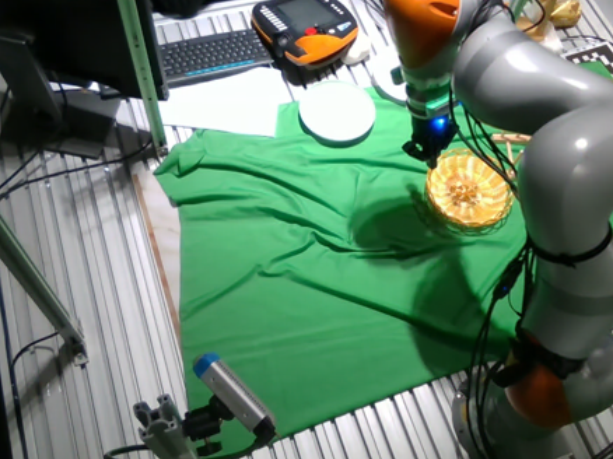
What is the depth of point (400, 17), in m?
1.012
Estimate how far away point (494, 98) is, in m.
0.889
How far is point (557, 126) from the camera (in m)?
0.802
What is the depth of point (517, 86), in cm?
87.3
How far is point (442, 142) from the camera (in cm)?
128.4
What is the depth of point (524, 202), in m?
0.830
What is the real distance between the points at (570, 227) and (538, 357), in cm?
24.0
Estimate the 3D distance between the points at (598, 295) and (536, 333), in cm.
11.5
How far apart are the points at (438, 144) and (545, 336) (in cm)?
50.1
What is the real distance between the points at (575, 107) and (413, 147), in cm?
44.8
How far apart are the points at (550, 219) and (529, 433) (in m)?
0.380
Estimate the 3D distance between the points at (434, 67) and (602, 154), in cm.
40.3
